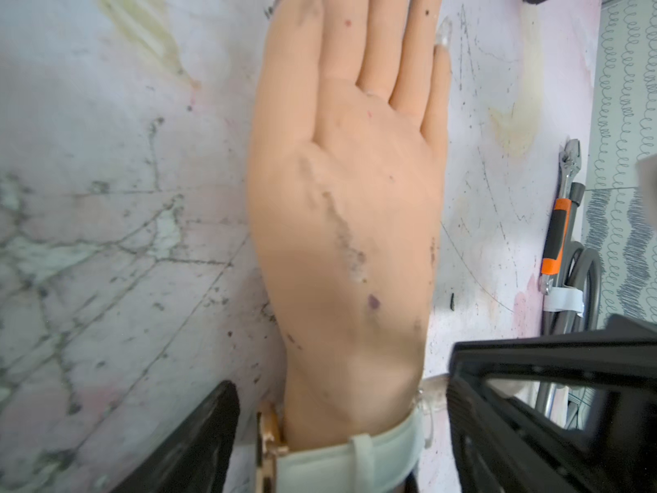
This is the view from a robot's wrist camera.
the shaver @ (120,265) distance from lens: not in view
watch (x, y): (349,461)
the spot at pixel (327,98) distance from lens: 8.5 cm
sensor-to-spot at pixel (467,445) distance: 8.2 cm
